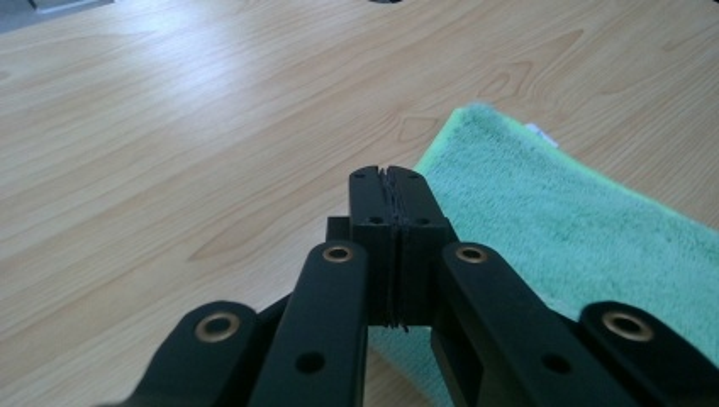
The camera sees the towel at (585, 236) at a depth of 18.8 cm.
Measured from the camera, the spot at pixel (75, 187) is 17.9 cm away.
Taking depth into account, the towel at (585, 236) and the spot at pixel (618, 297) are 3.2 cm apart.
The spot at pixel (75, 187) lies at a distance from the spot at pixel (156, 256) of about 6.0 cm.
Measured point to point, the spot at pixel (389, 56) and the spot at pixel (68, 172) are 19.9 cm apart.
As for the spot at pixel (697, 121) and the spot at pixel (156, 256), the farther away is the spot at pixel (697, 121).
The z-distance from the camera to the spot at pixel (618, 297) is 17.2 cm.
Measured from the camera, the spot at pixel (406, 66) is 24.7 cm away.
